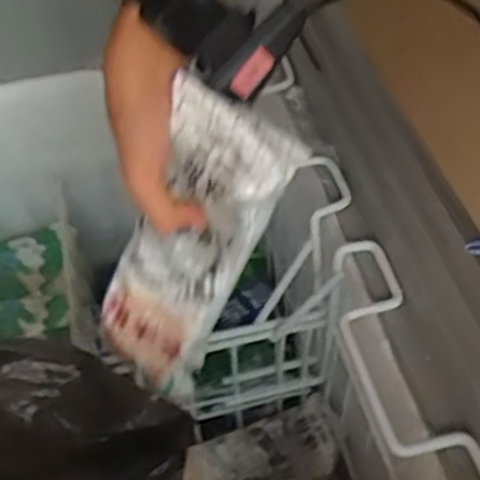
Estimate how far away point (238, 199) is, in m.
0.417
